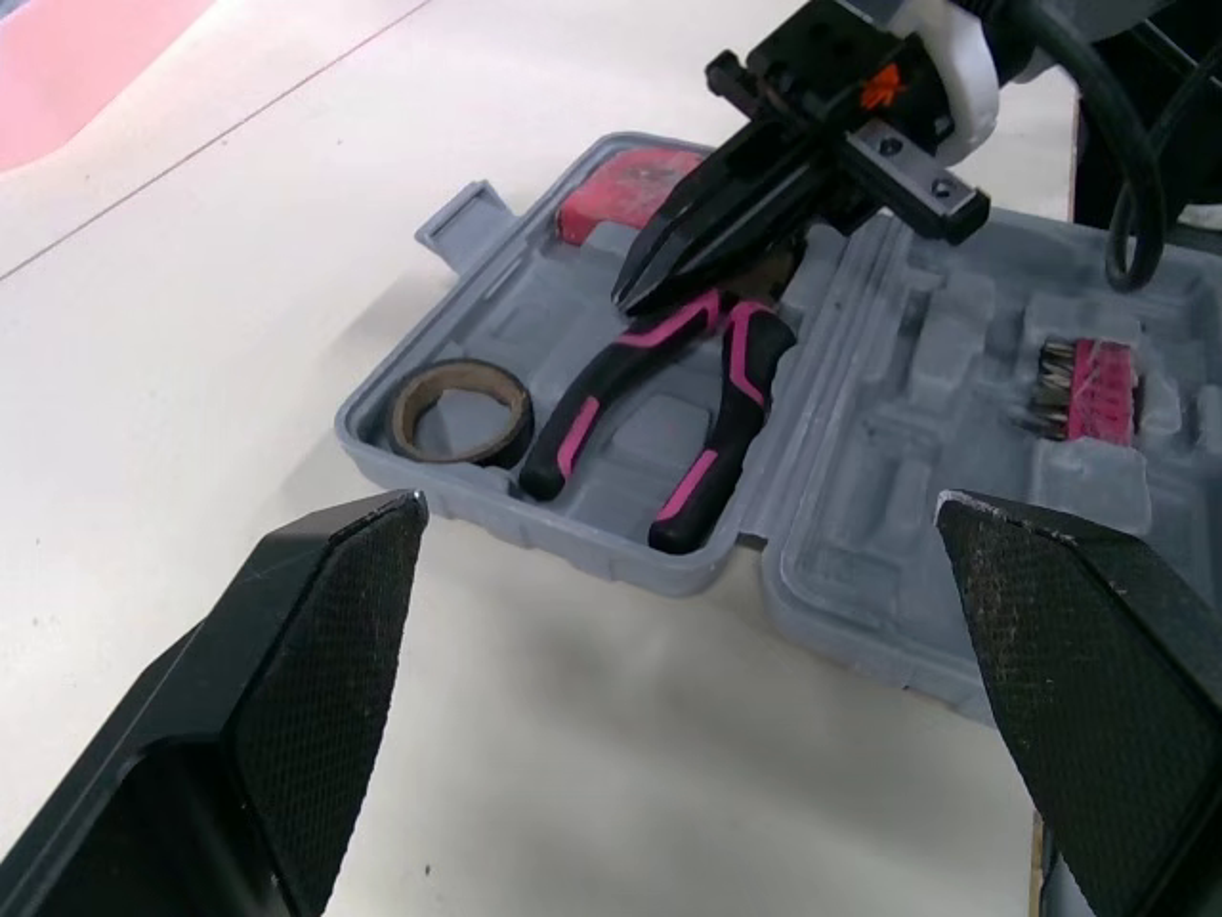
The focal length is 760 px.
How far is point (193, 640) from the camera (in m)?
0.064
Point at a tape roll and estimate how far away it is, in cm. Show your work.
Location: (422, 390)
Edge pixels: (392, 408), (533, 415)
Size in pixels = √((533 − 392)² + (415 − 408)²) = 141 px
Physical size ≈ 4.4 cm
Depth = focal length × physical size ÷ size in pixels = 760 × 4.4 ÷ 141 = 23.7 cm
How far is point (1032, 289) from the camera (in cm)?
27.9
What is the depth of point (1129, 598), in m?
0.067
